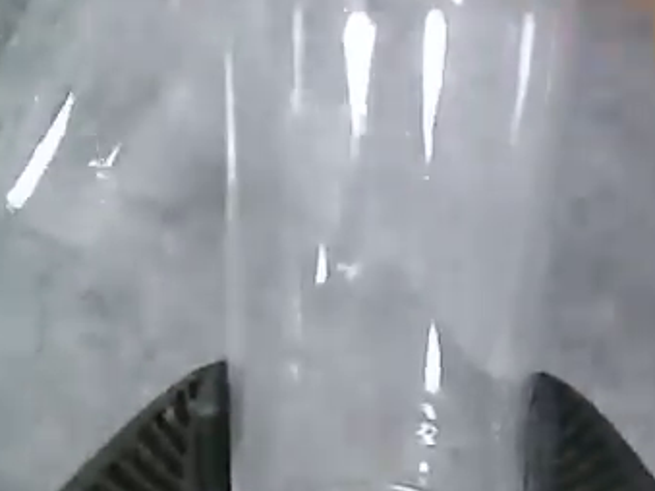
[request] how far behind the spot at pixel <626, 464>, depth-wise, is the spot at pixel <147, 55> (centimeters)?
[reply] About 8.7 cm.
[request] Between the spot at pixel <147, 126> and the spot at pixel <565, 124>, how far is it (centimeters)?
[reply] Roughly 9.5 cm.
[request] Q: distance between the spot at pixel <163, 57> and the spot at pixel <626, 464> (centimeters)?
[reply] I'd say 13.3 cm.
